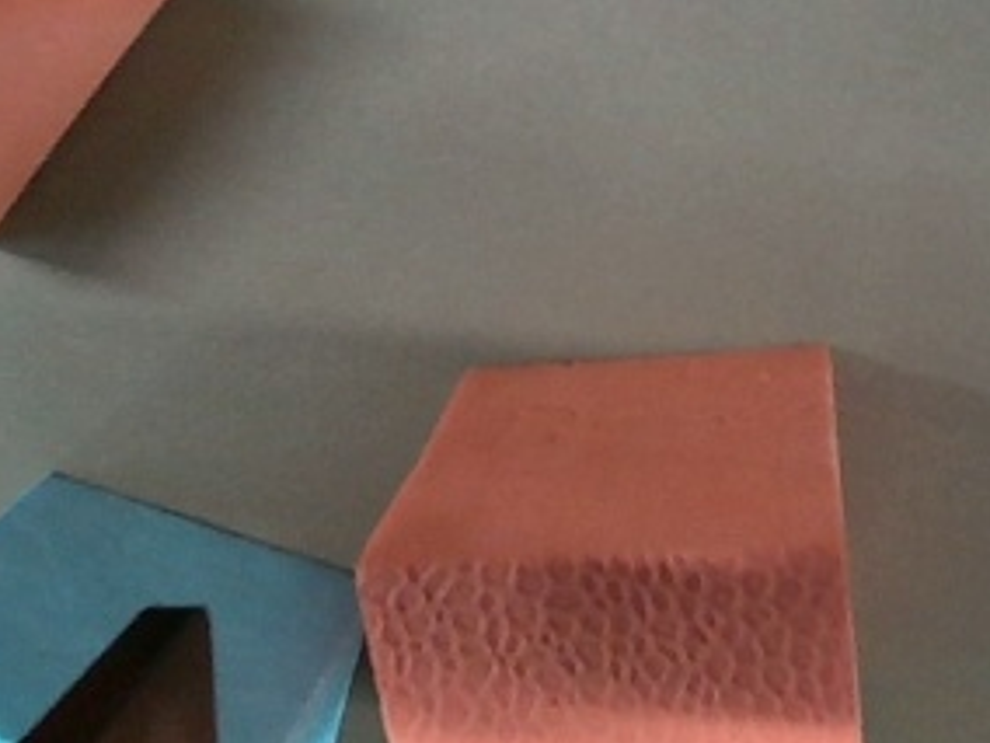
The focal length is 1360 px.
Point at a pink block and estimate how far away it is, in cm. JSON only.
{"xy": [604, 566], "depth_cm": 16.2}
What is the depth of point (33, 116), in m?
0.198
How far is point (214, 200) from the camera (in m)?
0.219
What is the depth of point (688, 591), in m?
0.162
